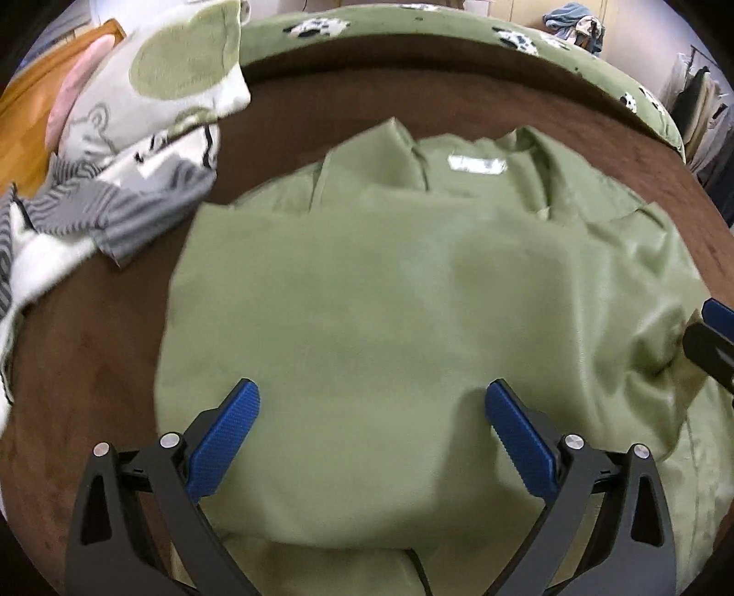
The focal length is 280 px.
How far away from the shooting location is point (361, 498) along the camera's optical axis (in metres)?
0.093

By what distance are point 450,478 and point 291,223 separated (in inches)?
5.94

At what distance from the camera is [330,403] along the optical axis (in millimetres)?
114

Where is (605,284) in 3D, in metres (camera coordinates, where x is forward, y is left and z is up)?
(0.114, -0.129, 0.010)

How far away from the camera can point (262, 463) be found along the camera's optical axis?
0.101 metres

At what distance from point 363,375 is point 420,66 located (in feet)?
1.841

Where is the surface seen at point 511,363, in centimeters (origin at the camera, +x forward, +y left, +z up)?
(11.3, -6.4, -2.7)

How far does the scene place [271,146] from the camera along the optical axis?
267mm

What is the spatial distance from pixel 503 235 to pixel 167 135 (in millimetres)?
511

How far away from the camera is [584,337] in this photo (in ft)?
0.341

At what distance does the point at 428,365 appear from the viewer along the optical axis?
0.117m

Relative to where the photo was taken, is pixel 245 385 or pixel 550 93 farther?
pixel 550 93

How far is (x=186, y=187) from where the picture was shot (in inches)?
8.11

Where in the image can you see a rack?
(697,87)

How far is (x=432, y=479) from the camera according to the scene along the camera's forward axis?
0.095m

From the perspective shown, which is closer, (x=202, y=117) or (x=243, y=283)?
(x=243, y=283)

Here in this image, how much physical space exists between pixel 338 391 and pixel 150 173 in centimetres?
33.7

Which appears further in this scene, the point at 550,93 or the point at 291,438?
the point at 550,93
